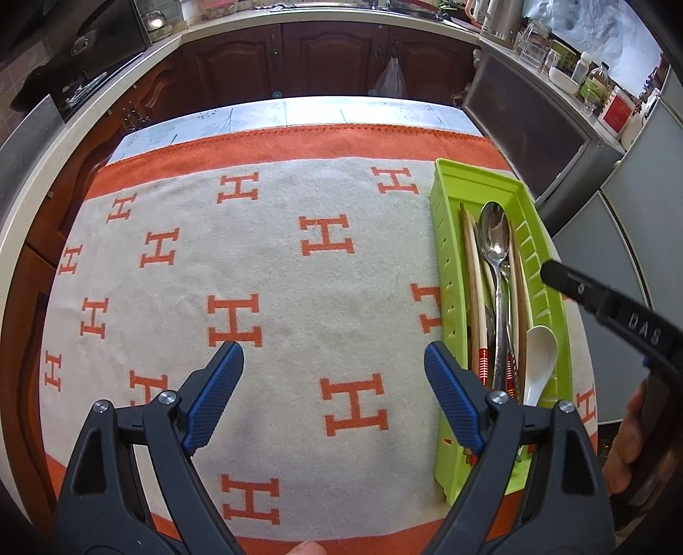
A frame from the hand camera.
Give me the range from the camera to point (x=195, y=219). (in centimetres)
24.5 cm.
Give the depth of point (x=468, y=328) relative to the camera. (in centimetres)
19.0 cm.
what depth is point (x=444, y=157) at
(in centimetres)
30.8 cm.
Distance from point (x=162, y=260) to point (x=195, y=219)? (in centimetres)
5.6 cm.
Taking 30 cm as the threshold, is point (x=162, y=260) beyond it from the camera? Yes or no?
No.
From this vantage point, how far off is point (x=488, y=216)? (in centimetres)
22.1 cm.
